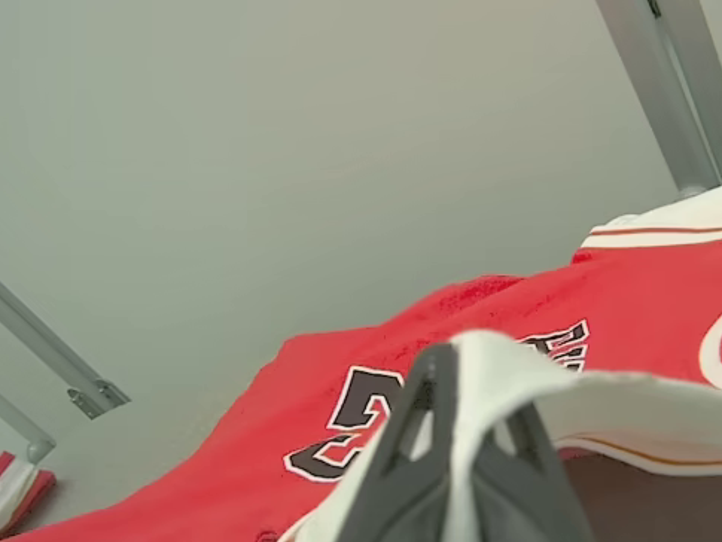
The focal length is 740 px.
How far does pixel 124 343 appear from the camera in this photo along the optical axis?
1164 mm

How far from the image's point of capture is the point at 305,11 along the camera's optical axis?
2.352 feet

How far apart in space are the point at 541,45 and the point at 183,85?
0.389m

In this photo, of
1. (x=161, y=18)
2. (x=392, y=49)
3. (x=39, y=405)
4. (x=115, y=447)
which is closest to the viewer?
(x=115, y=447)

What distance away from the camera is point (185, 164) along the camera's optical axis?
88.9 centimetres

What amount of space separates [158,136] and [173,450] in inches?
17.15

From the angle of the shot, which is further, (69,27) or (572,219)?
(69,27)

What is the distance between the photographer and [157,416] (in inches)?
25.43

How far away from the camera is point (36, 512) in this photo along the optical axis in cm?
61.9

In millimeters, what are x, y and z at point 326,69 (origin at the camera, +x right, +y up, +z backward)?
(-32, 200, -746)

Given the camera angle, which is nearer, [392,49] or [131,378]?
[392,49]

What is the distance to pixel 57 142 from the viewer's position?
0.943m

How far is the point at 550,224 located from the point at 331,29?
11.54 inches

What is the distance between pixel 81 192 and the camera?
983 millimetres

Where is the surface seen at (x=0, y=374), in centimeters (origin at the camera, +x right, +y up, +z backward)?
(-54.2, -15.9, -116.0)

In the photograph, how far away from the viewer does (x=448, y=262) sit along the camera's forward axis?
33.00 inches

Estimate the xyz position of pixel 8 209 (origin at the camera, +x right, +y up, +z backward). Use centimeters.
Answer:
(-47.8, 8.2, -105.5)

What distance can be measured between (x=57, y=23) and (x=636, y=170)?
2.065 ft

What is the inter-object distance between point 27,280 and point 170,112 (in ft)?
1.499

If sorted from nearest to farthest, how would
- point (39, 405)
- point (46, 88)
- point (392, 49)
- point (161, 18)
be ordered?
1. point (392, 49)
2. point (161, 18)
3. point (46, 88)
4. point (39, 405)

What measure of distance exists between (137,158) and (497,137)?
44.2cm

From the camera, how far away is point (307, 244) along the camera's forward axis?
35.40 inches

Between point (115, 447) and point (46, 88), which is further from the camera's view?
point (46, 88)
